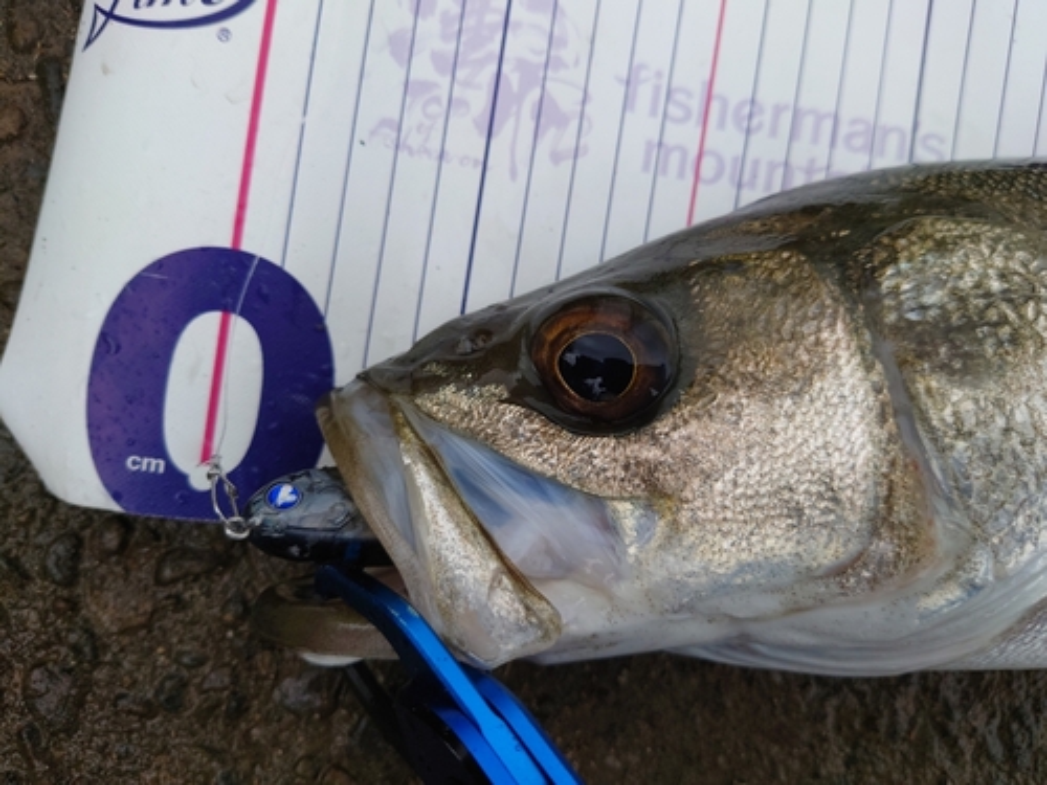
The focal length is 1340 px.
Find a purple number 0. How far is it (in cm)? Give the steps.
Pixel: (151, 361)
Endpoints: (107, 488), (287, 273)
Apparent size = sqrt((287 - 107)^2 + (488 - 273)^2) = 280 px
True size: about 6.0 cm
Distance = focal length * true size / apparent size = 1340 * 6.0 / 280 = 28.7 cm
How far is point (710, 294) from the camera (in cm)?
22.6
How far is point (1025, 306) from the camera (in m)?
0.225
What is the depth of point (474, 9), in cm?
30.1
